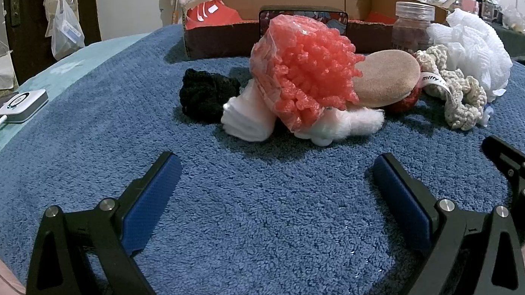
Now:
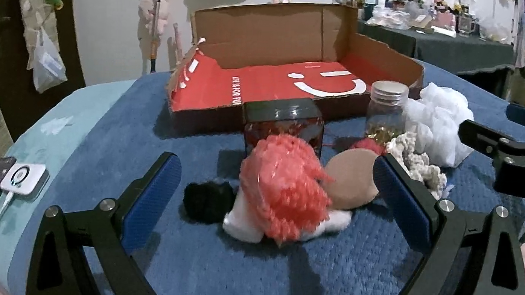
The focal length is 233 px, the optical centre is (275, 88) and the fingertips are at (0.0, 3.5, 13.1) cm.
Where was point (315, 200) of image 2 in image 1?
[340, 63]
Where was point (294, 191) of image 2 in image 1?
[315, 40]
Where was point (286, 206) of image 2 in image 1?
[303, 64]
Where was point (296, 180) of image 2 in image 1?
[317, 32]
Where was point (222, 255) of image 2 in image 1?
[214, 155]
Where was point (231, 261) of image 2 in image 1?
[224, 163]
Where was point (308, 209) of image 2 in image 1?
[331, 74]
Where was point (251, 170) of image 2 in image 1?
[266, 41]
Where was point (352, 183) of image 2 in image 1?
[382, 78]
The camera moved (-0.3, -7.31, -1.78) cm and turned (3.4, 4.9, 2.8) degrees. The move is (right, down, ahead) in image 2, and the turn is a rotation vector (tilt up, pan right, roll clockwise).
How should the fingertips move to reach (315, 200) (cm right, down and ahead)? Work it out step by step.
Match in image 1: (340, 63)
Lens distortion: too large to triangulate
Depth by eye ≈ 12.3 cm
Right of the camera ≈ 2.3 cm
Down from the camera ≈ 6.5 cm
From the fingertips = (right, down, depth) - fingertips = (2.3, 6.5, 12.3) - (0.0, 3.5, 13.1) = (2.3, 3.0, -0.8) cm
Between the fingers? no
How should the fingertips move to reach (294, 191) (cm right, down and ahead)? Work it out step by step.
Match in image 1: (315, 40)
Lens distortion: small
With the camera's turn undone = (315, 40) rotated by (-3.4, -4.9, -2.8) degrees = (292, 53)
Disparity in y = 53 - 191 = -138 px
Pixels from centre = 53 - 88 = -35 px
Depth = (focal length · move down - pixels from centre · move ahead) / disparity = (233 · (-7.31) - (-35) · (-1.78)) / (-138) = (-1703.23 - 62.3) / (-138) = -1765.53 / (-138) = 12.8 cm
Right of the camera ≈ 1.1 cm
Down from the camera ≈ 6.1 cm
From the fingertips = (right, down, depth) - fingertips = (1.1, 6.1, 12.8) - (0.0, 3.5, 13.1) = (1.1, 2.6, -0.3) cm
Between the fingers? no
